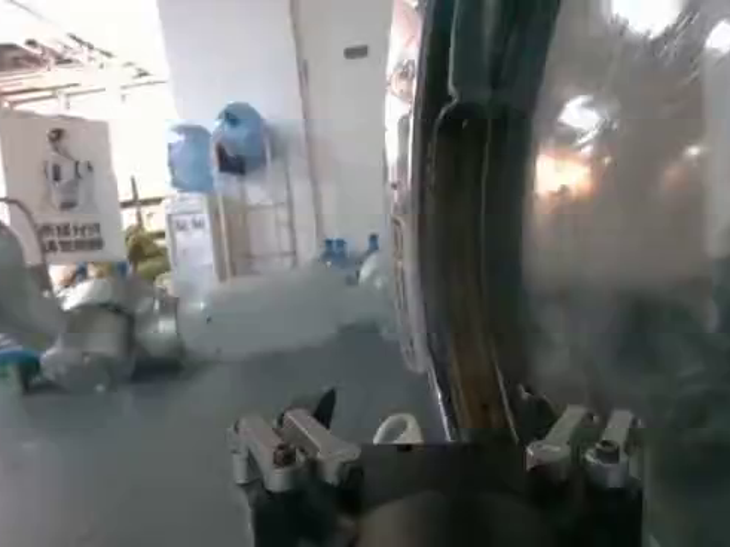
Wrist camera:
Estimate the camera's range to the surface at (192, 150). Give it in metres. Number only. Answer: 3.03
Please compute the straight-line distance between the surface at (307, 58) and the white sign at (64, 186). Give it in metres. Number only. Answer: 1.65
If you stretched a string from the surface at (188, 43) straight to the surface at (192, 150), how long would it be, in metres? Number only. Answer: 0.79
